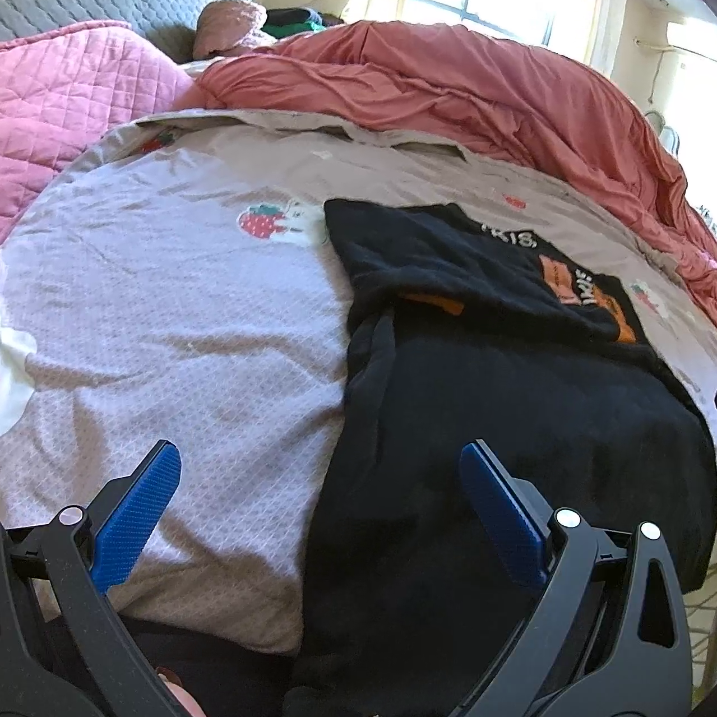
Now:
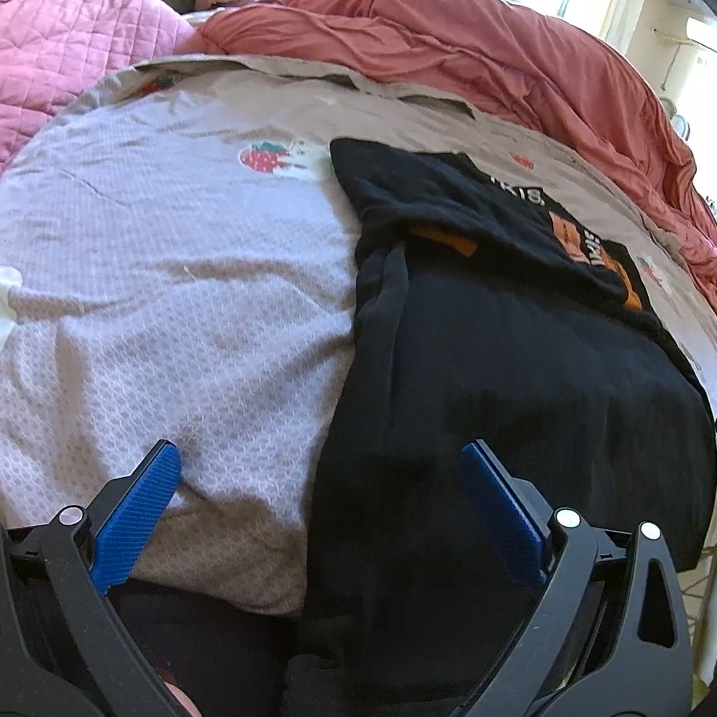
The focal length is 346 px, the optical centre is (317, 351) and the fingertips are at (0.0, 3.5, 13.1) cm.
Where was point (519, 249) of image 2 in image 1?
[507, 304]
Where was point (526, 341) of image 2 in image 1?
[510, 397]
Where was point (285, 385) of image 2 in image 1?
[281, 456]
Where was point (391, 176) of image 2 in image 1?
[382, 239]
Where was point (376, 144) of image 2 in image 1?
[368, 204]
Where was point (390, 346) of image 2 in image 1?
[375, 417]
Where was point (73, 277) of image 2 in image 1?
[85, 347]
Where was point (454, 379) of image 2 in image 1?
[439, 441]
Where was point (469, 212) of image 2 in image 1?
[457, 271]
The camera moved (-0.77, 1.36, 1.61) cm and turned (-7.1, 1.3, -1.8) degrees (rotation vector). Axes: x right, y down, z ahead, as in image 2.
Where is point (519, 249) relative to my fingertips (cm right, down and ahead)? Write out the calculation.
Match in image 1: (507, 304)
Lens distortion: too large to triangulate
Estimated depth ≈ 20.7 cm
Right of the camera ≈ 14.3 cm
Down from the camera ≈ -7.2 cm
Offset = (right, down, depth) − fingertips = (14.3, -7.2, 20.7) − (0.0, 3.5, 13.1) = (14.3, -10.7, 7.6) cm
Between the fingers? no
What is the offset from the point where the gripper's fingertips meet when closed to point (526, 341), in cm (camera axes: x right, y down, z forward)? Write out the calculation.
Match in image 1: (510, 397)
Lens distortion: too large to triangulate
Estimated depth ≈ 17.1 cm
Right of the camera ≈ 11.9 cm
Down from the camera ≈ -0.5 cm
Offset = (right, down, depth) − fingertips = (11.9, -0.5, 17.1) − (0.0, 3.5, 13.1) = (11.9, -4.0, 4.0) cm
Between the fingers? no
